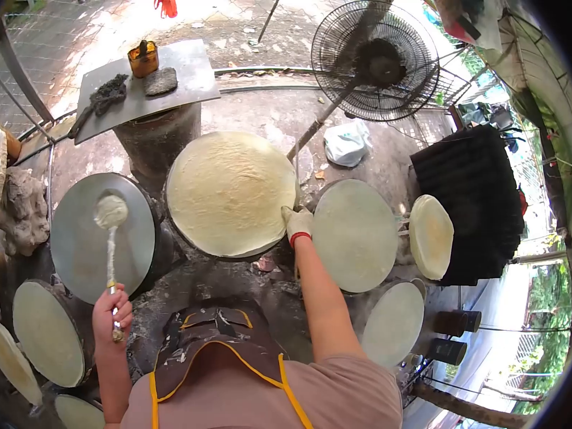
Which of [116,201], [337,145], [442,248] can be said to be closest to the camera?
[116,201]

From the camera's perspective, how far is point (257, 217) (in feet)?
2.009

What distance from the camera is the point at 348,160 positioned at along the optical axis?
1740 mm

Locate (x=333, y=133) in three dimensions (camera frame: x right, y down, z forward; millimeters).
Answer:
(417, -694, 1779)

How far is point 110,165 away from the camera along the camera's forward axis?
1.153 m

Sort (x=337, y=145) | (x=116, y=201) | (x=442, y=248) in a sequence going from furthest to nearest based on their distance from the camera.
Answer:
1. (x=337, y=145)
2. (x=442, y=248)
3. (x=116, y=201)

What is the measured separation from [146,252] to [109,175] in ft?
0.864

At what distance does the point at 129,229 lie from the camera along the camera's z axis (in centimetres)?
47.0

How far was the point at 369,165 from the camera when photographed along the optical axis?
192.8 cm

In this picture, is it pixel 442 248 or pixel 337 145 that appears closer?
pixel 442 248

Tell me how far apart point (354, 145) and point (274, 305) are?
4.655ft

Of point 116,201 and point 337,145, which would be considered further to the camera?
point 337,145

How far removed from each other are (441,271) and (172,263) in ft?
4.267

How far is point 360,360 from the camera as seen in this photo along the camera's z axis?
0.229 meters

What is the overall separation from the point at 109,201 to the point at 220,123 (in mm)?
1315

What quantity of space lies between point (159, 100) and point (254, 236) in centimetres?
48.9

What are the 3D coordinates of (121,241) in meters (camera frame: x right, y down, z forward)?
(-0.428, 0.069, 0.453)

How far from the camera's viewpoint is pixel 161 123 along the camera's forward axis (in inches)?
21.08

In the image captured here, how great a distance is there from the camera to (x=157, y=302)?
3.618ft

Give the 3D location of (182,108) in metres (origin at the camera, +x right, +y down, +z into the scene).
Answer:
(-0.301, -0.320, 0.547)

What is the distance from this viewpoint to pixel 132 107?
463mm

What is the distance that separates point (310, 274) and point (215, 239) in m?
0.270
